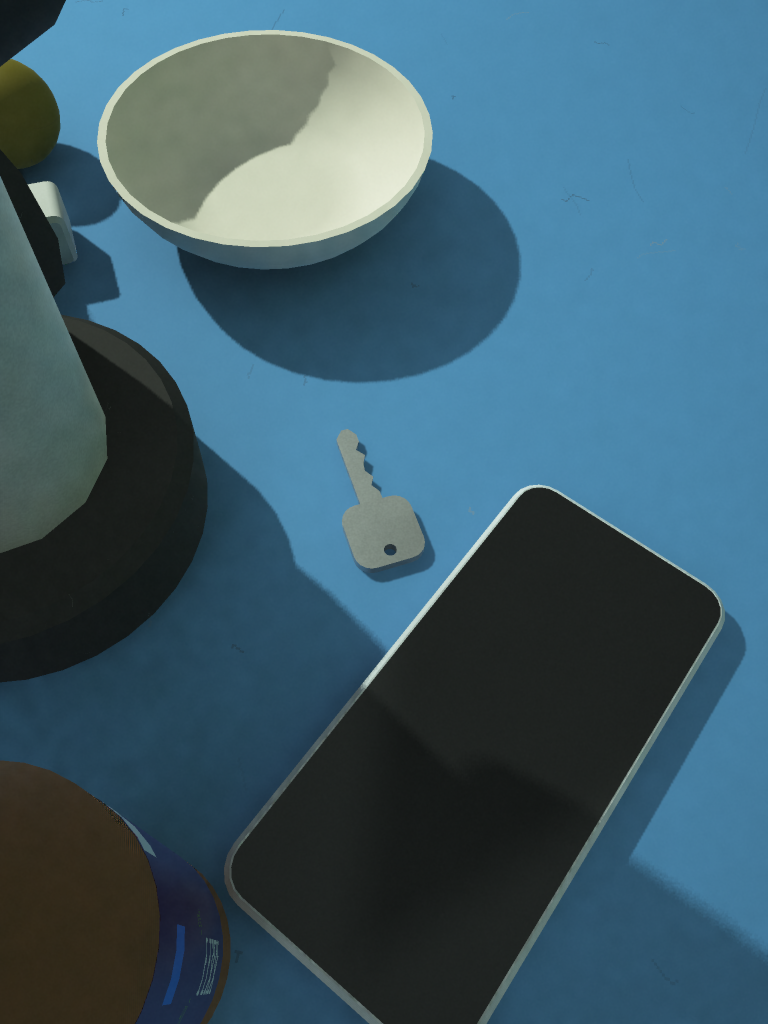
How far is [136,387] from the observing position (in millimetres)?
245

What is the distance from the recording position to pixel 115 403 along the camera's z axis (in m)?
0.242

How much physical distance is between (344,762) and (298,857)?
0.085 feet

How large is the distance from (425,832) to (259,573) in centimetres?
9.1

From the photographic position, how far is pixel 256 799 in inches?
8.77

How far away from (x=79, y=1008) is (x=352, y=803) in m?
0.116

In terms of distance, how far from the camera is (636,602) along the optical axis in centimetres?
24.6

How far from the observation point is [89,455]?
22.1cm

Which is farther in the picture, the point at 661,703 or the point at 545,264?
the point at 545,264

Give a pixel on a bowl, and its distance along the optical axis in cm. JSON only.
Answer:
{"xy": [265, 147], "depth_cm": 34.6}

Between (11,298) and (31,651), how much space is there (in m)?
0.095

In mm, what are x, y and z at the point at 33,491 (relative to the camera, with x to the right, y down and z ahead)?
(-87, -5, 205)

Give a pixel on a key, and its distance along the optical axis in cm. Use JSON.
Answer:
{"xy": [376, 517], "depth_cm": 26.2}

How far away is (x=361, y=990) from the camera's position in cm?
19.5

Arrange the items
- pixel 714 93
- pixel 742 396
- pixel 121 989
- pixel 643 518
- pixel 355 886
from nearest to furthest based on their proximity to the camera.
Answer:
1. pixel 121 989
2. pixel 355 886
3. pixel 643 518
4. pixel 742 396
5. pixel 714 93

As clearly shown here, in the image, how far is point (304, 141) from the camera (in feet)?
1.137

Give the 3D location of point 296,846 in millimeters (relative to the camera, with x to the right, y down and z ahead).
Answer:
(-22, 85, 210)

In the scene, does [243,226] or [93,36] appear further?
[93,36]

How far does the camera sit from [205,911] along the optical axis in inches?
6.91
